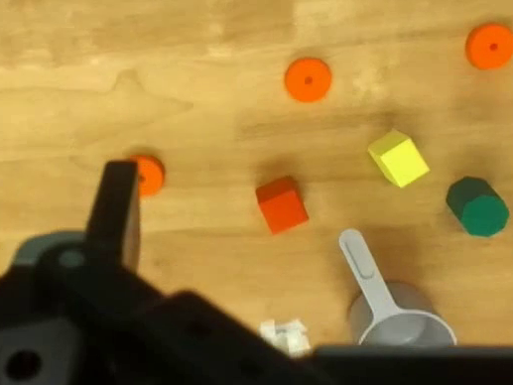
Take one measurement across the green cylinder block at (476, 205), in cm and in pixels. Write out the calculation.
True size ~ 5.0 cm
Edge pixels: (459, 180), (496, 233)
Size in pixels = sqrt((496 - 459)**2 + (233 - 180)**2) = 65 px
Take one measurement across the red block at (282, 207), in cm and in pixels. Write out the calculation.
True size ~ 3.9 cm
Edge pixels: (272, 182), (290, 227)
Size in pixels = sqrt((290 - 272)**2 + (227 - 182)**2) = 48 px
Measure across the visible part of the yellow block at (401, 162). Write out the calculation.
True size ~ 4.2 cm
Edge pixels: (384, 136), (412, 180)
Size in pixels = sqrt((412 - 384)**2 + (180 - 136)**2) = 52 px
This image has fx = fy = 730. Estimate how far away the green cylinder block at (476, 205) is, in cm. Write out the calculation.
Depth = focal length * true size / size in pixels = 730 * 5.0 / 65 = 56.2 cm
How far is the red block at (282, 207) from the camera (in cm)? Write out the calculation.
Depth = focal length * true size / size in pixels = 730 * 3.9 / 48 = 59.3 cm
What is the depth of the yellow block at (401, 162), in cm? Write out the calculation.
Depth = focal length * true size / size in pixels = 730 * 4.2 / 52 = 59.0 cm
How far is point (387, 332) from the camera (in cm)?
63.3
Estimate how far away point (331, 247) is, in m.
0.64
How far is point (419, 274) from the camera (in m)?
0.65
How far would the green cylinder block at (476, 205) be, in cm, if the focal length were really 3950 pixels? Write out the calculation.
Depth = focal length * true size / size in pixels = 3950 * 5.0 / 65 = 303.8 cm
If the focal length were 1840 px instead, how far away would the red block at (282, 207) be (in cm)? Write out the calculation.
Depth = focal length * true size / size in pixels = 1840 * 3.9 / 48 = 149.5 cm
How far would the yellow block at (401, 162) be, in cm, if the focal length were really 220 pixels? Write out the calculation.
Depth = focal length * true size / size in pixels = 220 * 4.2 / 52 = 17.8 cm
